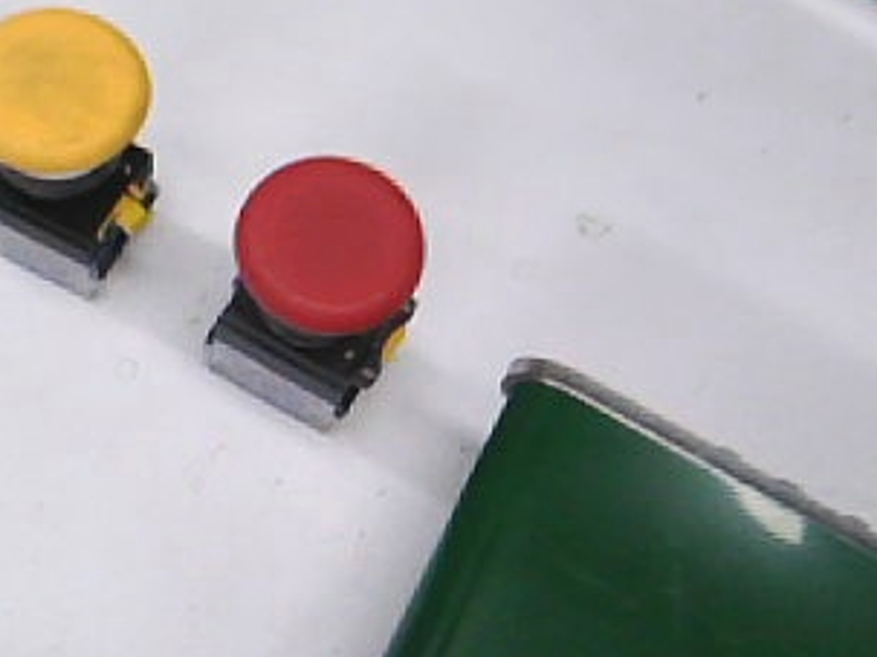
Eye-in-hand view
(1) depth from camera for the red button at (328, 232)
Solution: ~11.0 in.
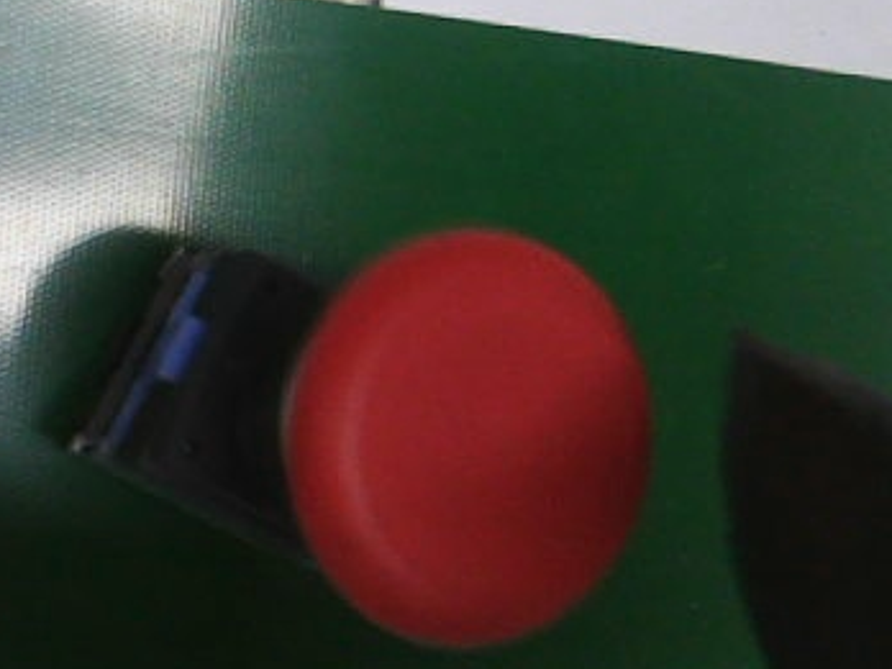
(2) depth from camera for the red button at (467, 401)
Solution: ~4.6 in.
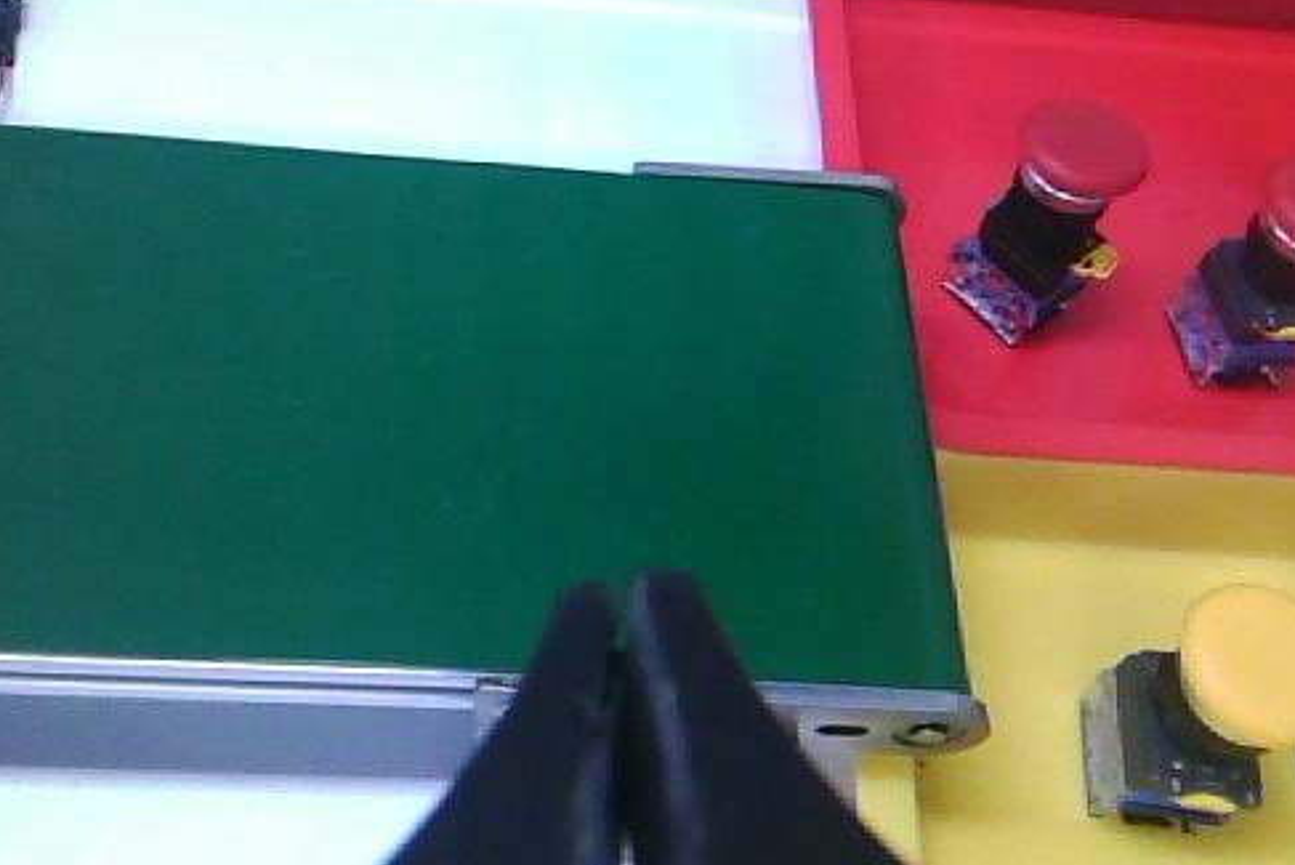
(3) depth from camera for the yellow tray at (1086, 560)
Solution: ~15.2 in.
